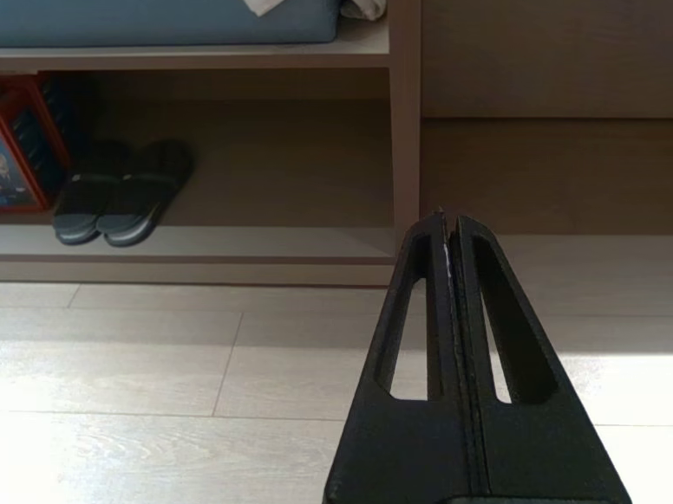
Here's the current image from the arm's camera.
**Question:** Does the camera see pixel <640, 4> from a shorter distance than pixel <0, 381>? Answer yes or no.
**Answer:** No

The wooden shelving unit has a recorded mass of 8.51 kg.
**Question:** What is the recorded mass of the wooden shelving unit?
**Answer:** The recorded mass of the wooden shelving unit is 8.51 kg.

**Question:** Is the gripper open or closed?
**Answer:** The gripper is closed.

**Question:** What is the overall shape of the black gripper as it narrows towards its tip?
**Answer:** Tapered, roughly triangular

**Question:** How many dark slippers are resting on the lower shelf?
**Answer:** Two slippers

**Question:** Ranking pixel <69, 365> and pixel <46, 90> by distance from the camera, which comes out farther?
**Answer:** pixel <46, 90>

**Question:** How far does pixel <300, 405> lie from the point of view of this shot, in cm? A rough figure will do.
**Answer:** 84

**Question:** does the camera sit more than 60 cm from the spot seen at <258, 242>
Answer yes or no.
**Answer:** Yes

